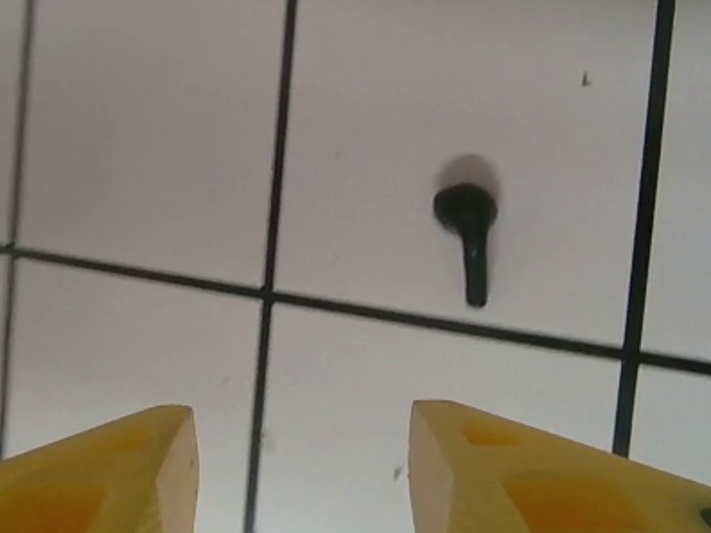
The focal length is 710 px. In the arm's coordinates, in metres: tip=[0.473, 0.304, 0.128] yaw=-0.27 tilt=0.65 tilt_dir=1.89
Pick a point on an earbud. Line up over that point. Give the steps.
Earbud: pixel (467, 230)
Going straight down, the gripper lands at: (454, 324)
Offset right in the image ≈ 0.006 m
Offset up in the image ≈ 0.026 m
Image right, in the arm's axes = (cos(yaw), sin(yaw)) = (cos(-0.27), sin(-0.27)) = (0.964, -0.267)
Image up, in the arm's axes = (-sin(yaw), cos(yaw)) = (0.267, 0.964)
Move = offset right × image right + offset up × image up = 0.006 × (0.964, -0.267) + 0.026 × (0.267, 0.964) = (0.013, 0.023) m
Goal = tip + move = (0.473, 0.304) + (0.013, 0.023) = (0.486, 0.327) m
Length of the move = √(0.013² + 0.023²) = 0.026 m
Lined up before moving (within 0.02 m)? 0.026 ≥ 0.02, so no
